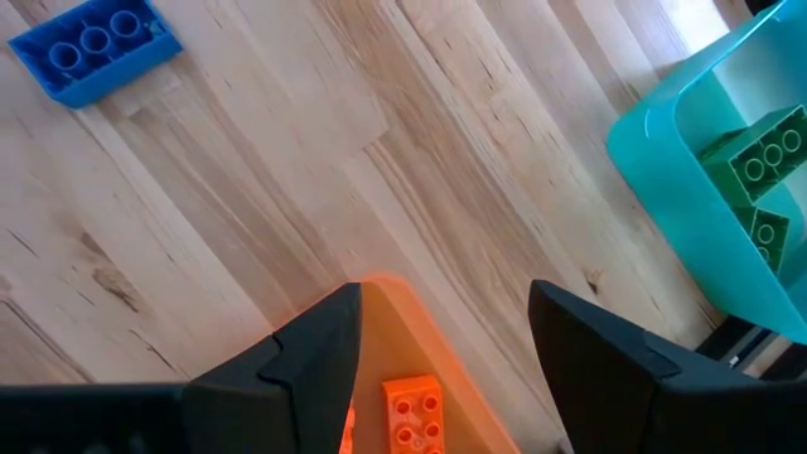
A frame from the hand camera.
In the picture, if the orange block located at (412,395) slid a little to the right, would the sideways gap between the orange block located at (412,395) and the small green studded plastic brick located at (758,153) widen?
no
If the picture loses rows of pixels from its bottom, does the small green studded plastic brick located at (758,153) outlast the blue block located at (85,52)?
no
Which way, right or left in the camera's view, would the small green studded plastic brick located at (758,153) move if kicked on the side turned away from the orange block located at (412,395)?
left
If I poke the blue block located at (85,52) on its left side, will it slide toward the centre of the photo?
yes
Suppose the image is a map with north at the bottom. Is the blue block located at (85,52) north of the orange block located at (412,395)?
no
